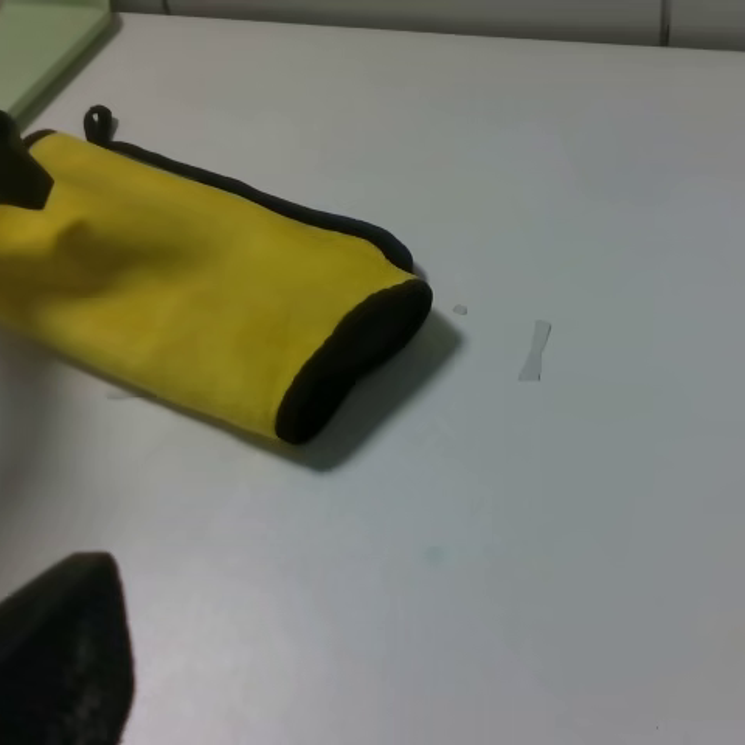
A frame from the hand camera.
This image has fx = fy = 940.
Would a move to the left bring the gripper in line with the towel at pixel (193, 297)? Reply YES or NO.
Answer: YES
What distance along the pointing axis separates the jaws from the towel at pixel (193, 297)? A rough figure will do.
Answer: 34 cm
